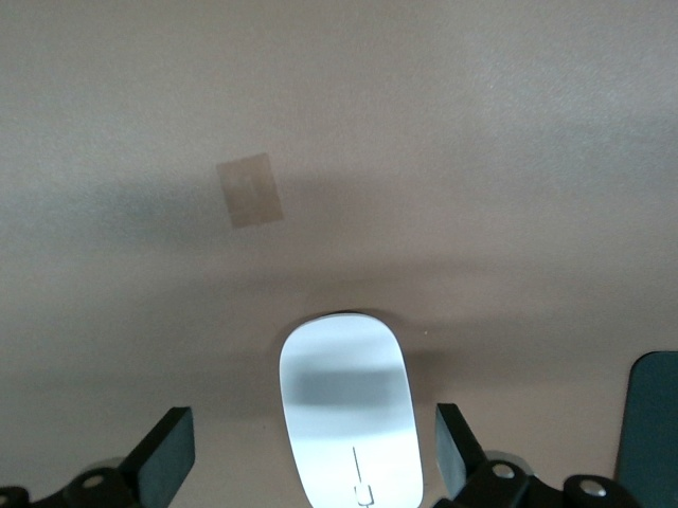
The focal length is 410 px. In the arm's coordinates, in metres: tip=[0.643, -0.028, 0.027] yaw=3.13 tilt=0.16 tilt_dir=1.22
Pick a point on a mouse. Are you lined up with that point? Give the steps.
Mouse: pixel (344, 386)
Where the gripper would land: (322, 384)
Gap right in the picture ≈ 0.010 m
Gap up in the picture ≈ -0.001 m
Picture right, in the arm's axes = (cos(yaw), sin(yaw)) = (cos(3.13), sin(3.13)) = (-1.000, 0.012)
Picture up, in the arm's axes = (-sin(yaw), cos(yaw)) = (-0.012, -1.000)
Move = gap right × picture right + gap up × picture up = 0.010 × (-1.000, 0.012) + (-0.001) × (-0.012, -1.000) = (-0.010, 0.001) m
Target = tip + move = (0.643, -0.028) + (-0.010, 0.001) = (0.633, -0.027) m
Distance to move = √((-0.010)² + 0.001²) = 0.010 m
Lined up (within 0.02 m)? 0.010 < 0.02, so yes
